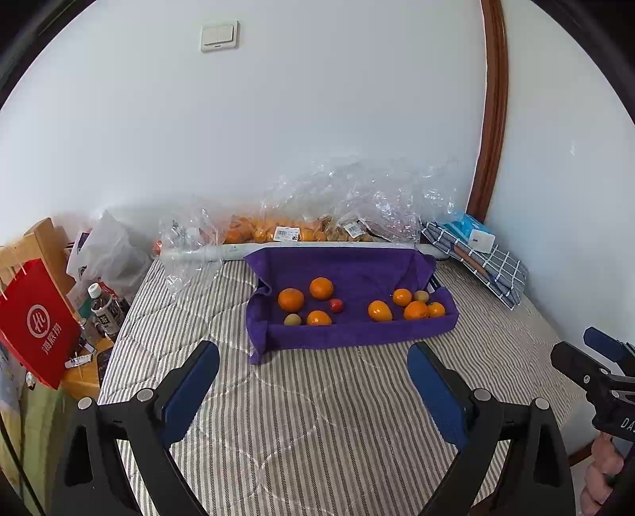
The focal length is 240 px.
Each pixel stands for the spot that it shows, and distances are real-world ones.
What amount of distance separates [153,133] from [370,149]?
0.561 meters

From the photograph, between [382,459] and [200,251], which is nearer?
[382,459]

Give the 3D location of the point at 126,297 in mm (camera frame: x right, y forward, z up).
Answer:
(-483, 494, -60)

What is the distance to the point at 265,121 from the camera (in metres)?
0.483

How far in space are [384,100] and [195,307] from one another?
64.3cm

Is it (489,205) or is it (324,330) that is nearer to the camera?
(324,330)

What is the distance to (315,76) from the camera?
435 millimetres

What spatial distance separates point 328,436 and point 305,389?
7.0cm

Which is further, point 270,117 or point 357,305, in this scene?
point 270,117

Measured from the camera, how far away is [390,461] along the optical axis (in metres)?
0.207

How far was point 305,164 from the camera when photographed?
563 mm

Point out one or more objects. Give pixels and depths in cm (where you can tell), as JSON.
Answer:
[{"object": "shopping bag", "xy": [38, 323]}, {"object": "clear plastic bags", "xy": [317, 206]}, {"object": "purple towel", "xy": [356, 273], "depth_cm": 47.5}]

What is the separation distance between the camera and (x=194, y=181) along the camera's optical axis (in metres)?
0.533

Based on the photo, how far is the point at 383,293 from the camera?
431mm

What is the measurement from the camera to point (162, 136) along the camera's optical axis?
1.460ft

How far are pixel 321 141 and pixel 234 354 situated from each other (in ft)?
1.663

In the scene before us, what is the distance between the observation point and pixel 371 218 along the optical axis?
0.552 m

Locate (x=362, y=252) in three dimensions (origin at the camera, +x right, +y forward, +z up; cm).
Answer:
(10.1, 49.8, 4.7)
